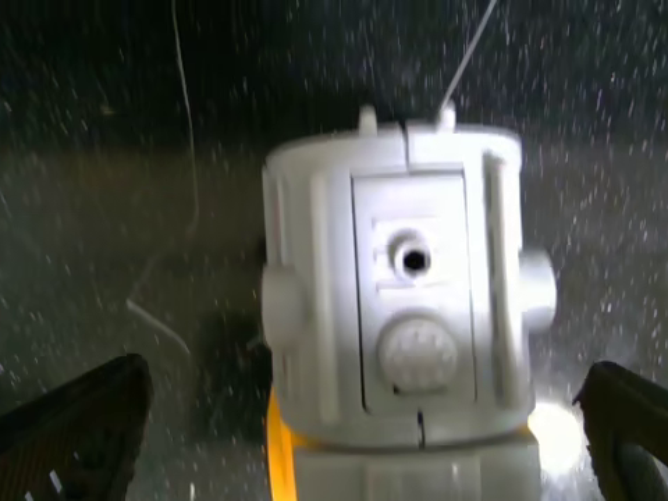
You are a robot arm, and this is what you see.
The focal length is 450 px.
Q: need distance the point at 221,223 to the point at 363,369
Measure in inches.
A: 3.0 in
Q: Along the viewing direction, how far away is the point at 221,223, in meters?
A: 0.135 m
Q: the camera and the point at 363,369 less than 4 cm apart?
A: no
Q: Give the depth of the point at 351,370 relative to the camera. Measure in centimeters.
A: 7.7 cm
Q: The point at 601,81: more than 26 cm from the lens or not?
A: no
